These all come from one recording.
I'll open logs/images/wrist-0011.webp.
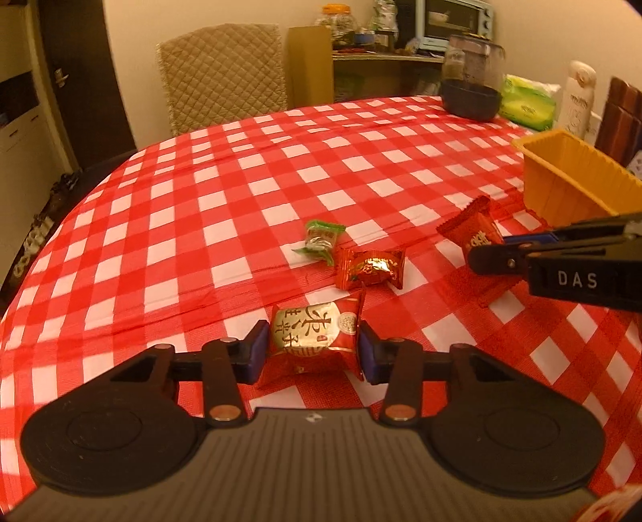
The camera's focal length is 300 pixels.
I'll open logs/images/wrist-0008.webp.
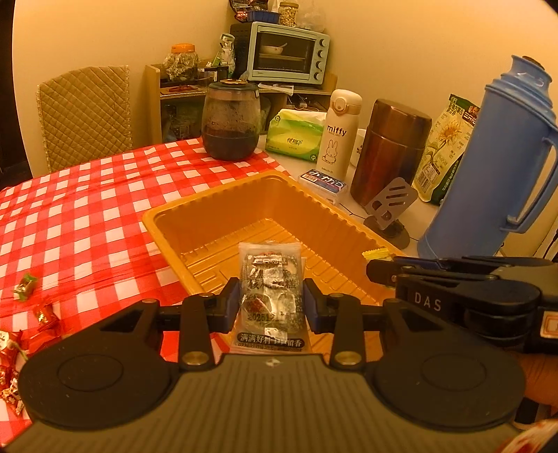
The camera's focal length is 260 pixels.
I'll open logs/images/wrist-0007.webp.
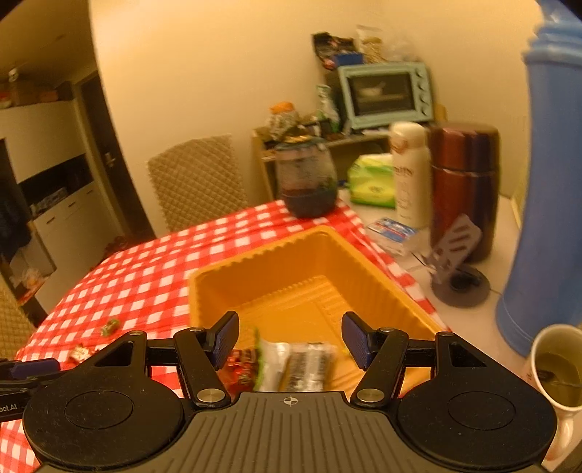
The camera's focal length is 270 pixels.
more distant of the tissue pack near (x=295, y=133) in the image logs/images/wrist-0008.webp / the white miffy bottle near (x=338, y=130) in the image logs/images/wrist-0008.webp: the tissue pack
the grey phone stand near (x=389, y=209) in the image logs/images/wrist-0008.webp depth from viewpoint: 14.6 inches
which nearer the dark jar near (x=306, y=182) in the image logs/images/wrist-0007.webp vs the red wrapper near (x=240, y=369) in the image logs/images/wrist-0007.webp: the red wrapper
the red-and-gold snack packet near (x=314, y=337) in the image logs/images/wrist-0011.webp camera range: 5.3 inches
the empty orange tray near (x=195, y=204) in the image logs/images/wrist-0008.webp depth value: 12.2 inches
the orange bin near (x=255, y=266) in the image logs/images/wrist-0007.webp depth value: 15.0 inches
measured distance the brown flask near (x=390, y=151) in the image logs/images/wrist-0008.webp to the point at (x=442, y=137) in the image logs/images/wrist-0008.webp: 9.9 inches
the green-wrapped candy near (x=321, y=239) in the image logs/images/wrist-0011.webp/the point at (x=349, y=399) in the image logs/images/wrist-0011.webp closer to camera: the point at (x=349, y=399) in the image logs/images/wrist-0011.webp
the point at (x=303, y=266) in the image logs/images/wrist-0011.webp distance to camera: 8.4 inches
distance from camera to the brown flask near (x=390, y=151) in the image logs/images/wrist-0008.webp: 15.4 inches
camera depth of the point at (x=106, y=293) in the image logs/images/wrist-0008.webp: 9.9 inches
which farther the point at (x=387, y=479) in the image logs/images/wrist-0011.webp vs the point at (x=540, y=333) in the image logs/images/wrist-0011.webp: the point at (x=540, y=333) in the image logs/images/wrist-0011.webp
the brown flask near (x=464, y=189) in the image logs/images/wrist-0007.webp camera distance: 11.8 inches
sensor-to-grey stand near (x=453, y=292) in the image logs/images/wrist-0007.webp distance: 12.1 inches
